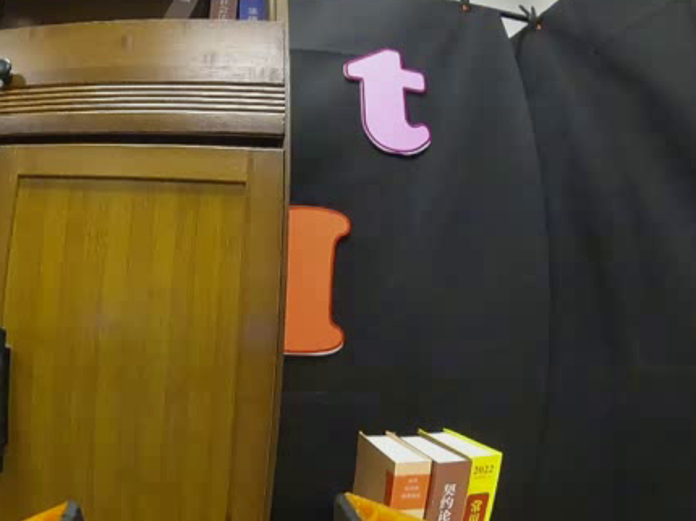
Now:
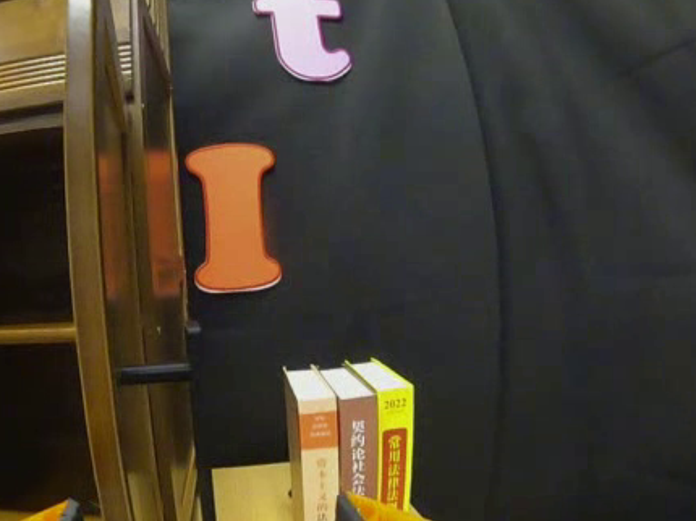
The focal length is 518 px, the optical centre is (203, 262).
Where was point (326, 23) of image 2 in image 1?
[410, 95]
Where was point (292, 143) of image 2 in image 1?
[368, 212]
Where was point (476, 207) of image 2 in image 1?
[534, 288]
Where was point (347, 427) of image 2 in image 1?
[438, 490]
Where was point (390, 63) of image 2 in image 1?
[466, 142]
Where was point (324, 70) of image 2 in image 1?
[405, 143]
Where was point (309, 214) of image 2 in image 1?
[379, 283]
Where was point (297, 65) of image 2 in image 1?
[380, 135]
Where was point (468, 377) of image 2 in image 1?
[515, 449]
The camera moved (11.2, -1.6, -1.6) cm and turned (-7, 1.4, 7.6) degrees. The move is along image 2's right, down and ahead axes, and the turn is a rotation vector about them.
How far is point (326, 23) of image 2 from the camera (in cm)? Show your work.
In image 1: (410, 95)
Lens distortion: too large to triangulate
Estimated depth ≈ 107.9 cm
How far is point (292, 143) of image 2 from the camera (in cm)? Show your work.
In image 1: (368, 212)
Lens distortion: too large to triangulate
Estimated depth ≈ 105.2 cm
